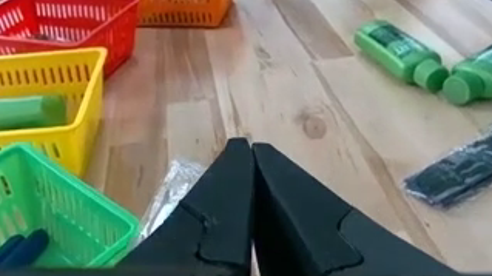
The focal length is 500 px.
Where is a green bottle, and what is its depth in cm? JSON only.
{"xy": [411, 60], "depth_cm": 46.5}
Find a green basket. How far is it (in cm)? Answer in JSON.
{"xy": [13, 196], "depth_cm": 33.1}
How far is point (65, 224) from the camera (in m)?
0.32
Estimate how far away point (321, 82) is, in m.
0.50
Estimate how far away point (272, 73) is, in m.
0.52
